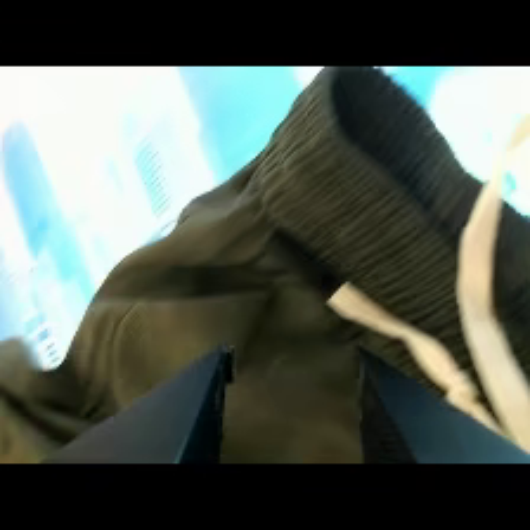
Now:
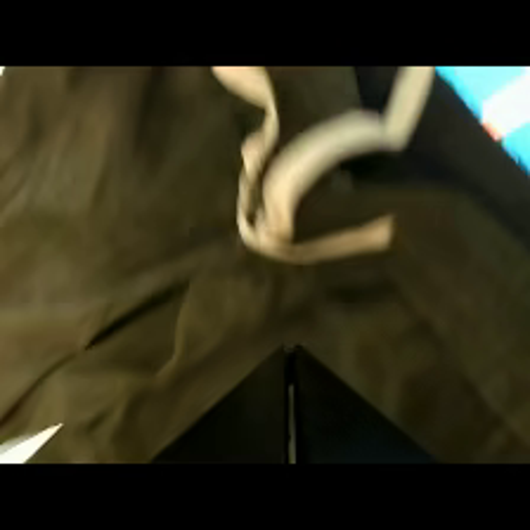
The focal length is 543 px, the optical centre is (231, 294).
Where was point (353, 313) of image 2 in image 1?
out of view
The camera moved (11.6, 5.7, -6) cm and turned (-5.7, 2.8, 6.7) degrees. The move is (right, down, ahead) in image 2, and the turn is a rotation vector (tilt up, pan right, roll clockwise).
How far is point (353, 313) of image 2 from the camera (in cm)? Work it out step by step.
Same point in image 1: out of view, so can't triangulate
Estimated depth ≈ 28.2 cm
